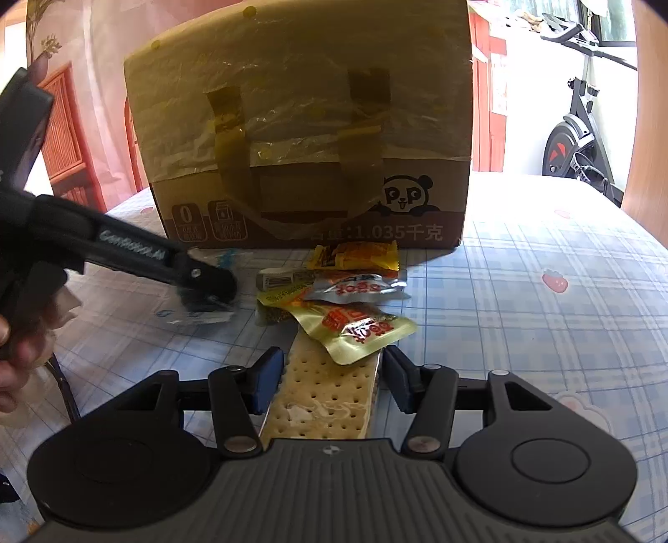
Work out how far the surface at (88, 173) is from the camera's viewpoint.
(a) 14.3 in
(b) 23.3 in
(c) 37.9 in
(b)
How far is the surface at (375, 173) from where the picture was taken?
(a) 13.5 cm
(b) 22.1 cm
(b)
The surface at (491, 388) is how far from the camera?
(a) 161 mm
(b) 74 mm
(b)
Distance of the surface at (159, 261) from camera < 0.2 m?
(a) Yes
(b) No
(a)
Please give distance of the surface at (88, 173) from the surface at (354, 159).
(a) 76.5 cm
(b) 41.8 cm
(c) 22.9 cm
(a)
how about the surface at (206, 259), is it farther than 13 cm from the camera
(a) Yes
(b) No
(a)
